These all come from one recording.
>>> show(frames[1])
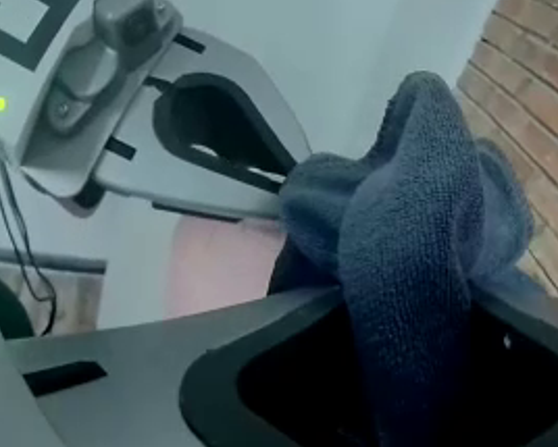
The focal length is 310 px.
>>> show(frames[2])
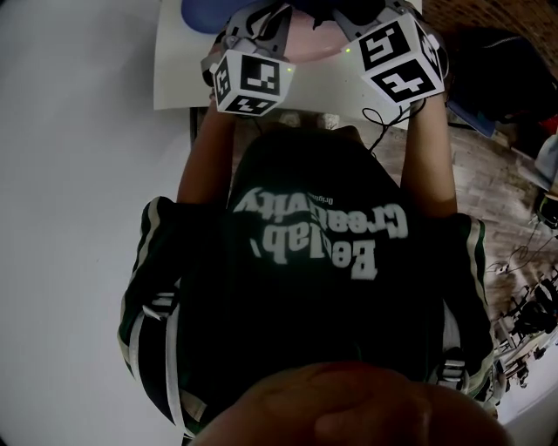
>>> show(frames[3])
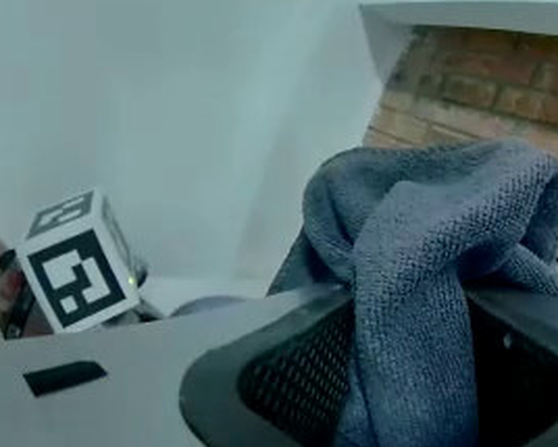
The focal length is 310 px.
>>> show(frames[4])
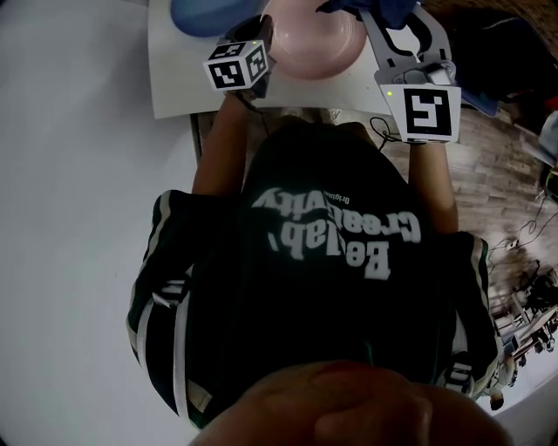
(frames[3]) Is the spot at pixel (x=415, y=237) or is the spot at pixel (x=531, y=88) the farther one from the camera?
spot at pixel (x=531, y=88)
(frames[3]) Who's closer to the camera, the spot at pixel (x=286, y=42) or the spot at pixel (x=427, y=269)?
spot at pixel (x=427, y=269)
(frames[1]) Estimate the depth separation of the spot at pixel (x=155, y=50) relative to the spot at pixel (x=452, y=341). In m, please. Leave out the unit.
0.056
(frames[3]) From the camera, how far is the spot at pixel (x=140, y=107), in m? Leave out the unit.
0.626
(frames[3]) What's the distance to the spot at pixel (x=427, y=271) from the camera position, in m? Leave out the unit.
0.081
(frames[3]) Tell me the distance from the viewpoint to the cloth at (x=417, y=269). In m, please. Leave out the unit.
0.080
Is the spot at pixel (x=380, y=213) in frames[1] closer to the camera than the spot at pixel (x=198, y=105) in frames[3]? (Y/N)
Y.
